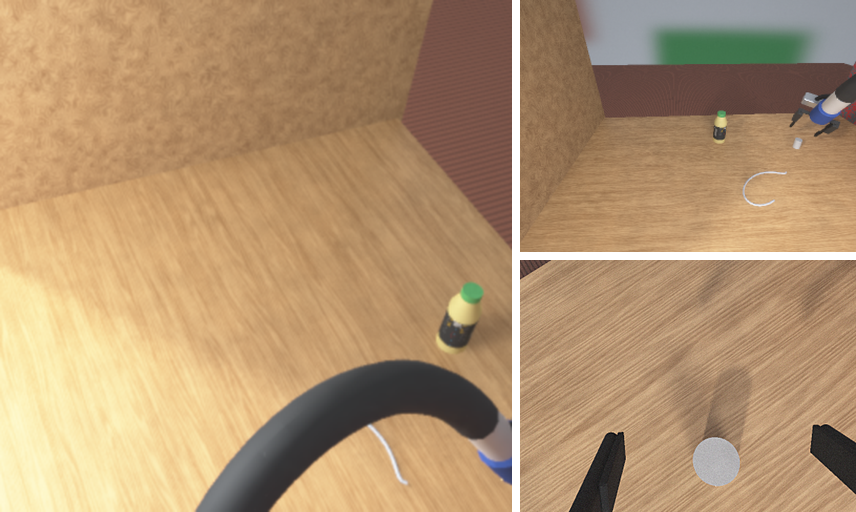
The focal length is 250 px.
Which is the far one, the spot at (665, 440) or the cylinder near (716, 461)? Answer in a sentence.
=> Measured from the camera, the farther of the spot at (665, 440) and the cylinder near (716, 461) is the spot at (665, 440).
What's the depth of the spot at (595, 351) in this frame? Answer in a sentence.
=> The camera is separated from the spot at (595, 351) by 0.215 m.
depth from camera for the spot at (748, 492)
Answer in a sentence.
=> The photo places the spot at (748, 492) at a depth of 0.166 m.
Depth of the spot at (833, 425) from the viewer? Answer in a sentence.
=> The estimated depth of the spot at (833, 425) from the camera is 0.175 m.
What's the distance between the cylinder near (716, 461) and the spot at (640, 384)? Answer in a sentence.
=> In the real scene, the cylinder near (716, 461) and the spot at (640, 384) are separated by 0.089 m, point to point.
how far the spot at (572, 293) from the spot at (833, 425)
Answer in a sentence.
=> The spot at (833, 425) lies at a distance from the spot at (572, 293) of about 0.249 m.
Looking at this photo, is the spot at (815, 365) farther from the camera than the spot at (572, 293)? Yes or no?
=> no
